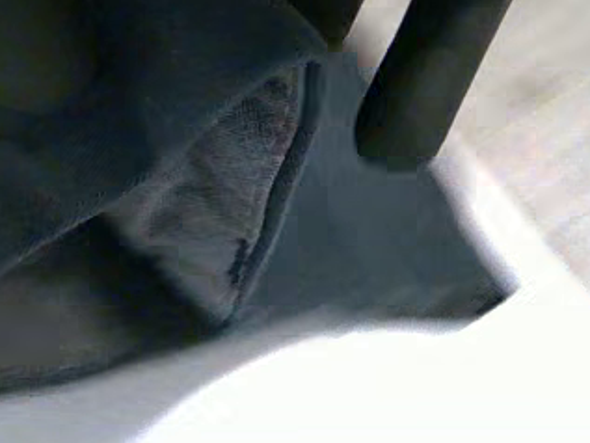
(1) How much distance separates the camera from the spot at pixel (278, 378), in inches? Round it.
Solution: 11 in
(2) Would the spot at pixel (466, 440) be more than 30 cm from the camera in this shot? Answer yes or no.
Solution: yes
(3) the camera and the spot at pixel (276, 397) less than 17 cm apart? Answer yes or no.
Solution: no
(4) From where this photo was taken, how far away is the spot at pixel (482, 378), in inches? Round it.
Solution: 16 in
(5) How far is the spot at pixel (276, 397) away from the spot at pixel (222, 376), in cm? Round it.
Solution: 3 cm
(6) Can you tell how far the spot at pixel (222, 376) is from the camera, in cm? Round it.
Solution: 26 cm
